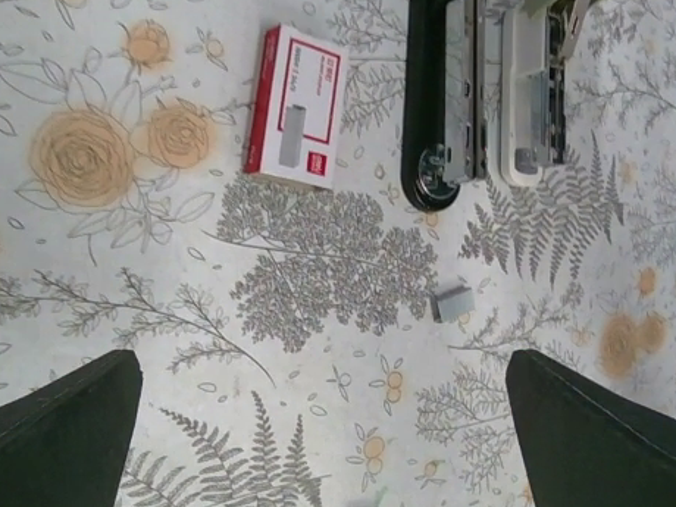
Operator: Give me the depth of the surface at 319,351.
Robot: 31.0 centimeters
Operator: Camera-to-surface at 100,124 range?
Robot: 25.6 centimeters
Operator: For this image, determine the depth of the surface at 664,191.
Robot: 47.0 centimeters
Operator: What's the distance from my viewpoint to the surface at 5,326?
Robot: 23.7 centimeters
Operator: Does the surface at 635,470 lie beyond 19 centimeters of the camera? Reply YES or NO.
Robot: NO
